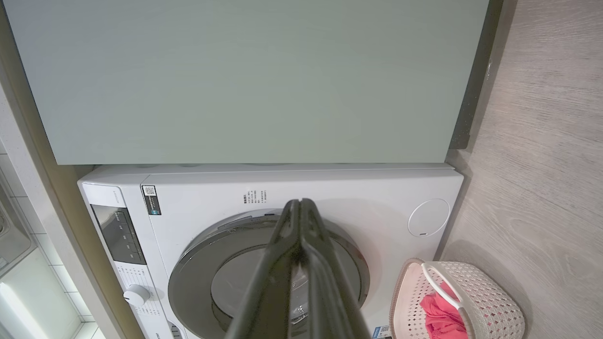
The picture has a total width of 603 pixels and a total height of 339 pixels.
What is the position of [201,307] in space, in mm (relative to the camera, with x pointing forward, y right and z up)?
(560, -252, -347)

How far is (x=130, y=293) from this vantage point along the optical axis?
54.4cm

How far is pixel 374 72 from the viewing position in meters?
0.455

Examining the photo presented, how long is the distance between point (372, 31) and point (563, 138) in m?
0.370

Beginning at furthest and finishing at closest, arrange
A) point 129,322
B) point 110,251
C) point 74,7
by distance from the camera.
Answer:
point 129,322 → point 110,251 → point 74,7

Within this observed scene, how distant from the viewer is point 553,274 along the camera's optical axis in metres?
0.383

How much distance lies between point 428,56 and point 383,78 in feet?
0.309

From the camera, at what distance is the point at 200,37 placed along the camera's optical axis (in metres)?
0.396

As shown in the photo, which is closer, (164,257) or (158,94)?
(158,94)

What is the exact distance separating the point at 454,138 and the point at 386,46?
26.3 centimetres

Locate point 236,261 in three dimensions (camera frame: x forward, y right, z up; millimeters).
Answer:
(538, -152, -215)

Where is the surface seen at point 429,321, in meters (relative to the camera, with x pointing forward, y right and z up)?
(0.500, 0.287, -0.342)

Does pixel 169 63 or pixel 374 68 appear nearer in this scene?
pixel 169 63

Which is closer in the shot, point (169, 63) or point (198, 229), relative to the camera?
point (169, 63)

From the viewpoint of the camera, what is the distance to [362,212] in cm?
54.9

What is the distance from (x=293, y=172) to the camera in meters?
0.507

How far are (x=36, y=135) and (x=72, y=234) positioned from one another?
0.213 meters

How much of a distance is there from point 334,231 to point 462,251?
360 millimetres

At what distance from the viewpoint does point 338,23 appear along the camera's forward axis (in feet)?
1.377

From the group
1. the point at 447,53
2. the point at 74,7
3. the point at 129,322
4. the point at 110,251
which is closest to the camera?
the point at 74,7

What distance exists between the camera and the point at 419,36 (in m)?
0.444

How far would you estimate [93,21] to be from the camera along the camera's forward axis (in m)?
0.363

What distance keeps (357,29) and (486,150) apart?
396 millimetres
